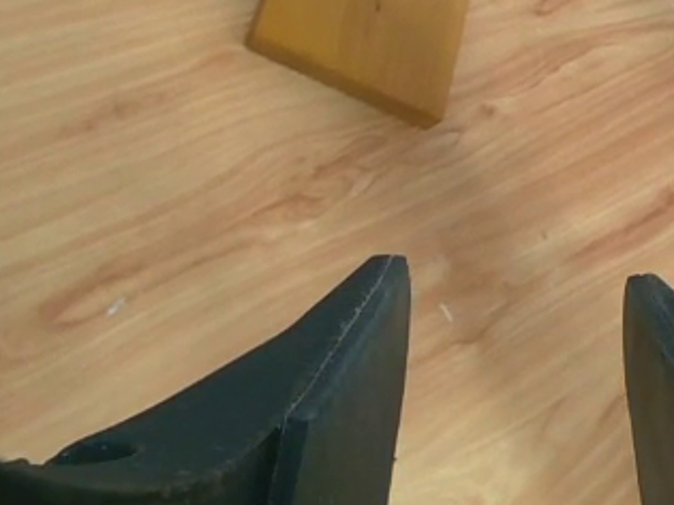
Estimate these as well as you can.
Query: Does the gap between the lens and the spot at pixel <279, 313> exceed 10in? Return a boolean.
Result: true
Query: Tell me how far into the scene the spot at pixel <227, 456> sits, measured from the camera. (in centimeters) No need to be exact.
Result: around 8cm
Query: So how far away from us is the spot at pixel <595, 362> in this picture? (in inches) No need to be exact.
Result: around 22in
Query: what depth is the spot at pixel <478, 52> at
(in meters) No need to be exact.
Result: around 0.59m
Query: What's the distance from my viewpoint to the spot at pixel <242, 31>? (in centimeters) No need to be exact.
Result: around 53cm
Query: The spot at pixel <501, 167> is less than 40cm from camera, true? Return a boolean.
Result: false
